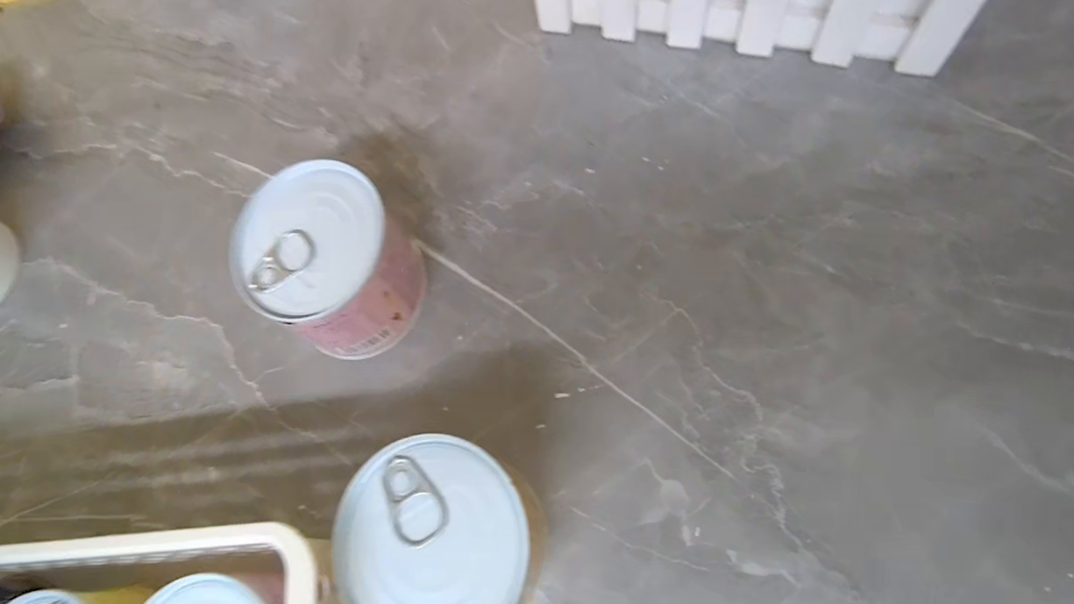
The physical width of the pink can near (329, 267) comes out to 7.2cm.
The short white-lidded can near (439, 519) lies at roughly 22.4cm from the camera.
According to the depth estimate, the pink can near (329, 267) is 26.9cm from the camera.
